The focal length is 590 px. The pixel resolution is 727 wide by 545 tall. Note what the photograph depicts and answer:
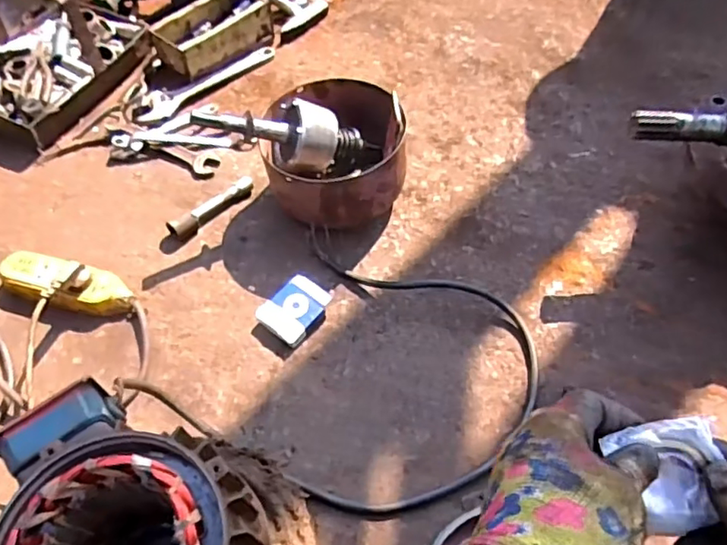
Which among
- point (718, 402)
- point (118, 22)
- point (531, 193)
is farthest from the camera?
point (118, 22)

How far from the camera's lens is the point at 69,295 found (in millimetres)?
758

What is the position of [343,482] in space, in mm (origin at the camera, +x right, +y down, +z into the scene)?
(-22, 239, 668)

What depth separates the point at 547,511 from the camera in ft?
0.884

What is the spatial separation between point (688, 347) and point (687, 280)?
0.102 m

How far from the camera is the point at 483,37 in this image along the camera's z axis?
1.116 m

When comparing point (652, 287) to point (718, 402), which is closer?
point (718, 402)

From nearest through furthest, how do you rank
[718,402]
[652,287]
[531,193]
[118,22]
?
[718,402]
[652,287]
[531,193]
[118,22]

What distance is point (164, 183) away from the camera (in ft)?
3.003

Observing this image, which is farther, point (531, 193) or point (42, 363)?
point (531, 193)

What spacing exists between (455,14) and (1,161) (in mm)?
858

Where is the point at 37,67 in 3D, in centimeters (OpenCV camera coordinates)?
(-55.5, -35.0, 99.8)

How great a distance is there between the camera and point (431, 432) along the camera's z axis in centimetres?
70.1

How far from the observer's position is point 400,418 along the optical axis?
2.341ft

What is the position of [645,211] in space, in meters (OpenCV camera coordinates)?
(0.422, -0.091, 0.877)

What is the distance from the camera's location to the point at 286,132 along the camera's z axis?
31.70 inches

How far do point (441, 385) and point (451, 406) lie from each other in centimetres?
3.1

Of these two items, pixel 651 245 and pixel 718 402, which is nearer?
pixel 718 402

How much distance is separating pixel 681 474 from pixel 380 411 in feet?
1.360

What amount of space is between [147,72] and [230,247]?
15.85 inches

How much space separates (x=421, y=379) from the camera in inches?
29.22

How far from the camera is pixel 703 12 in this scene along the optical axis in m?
1.140

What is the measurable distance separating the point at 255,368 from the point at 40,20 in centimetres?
84.4
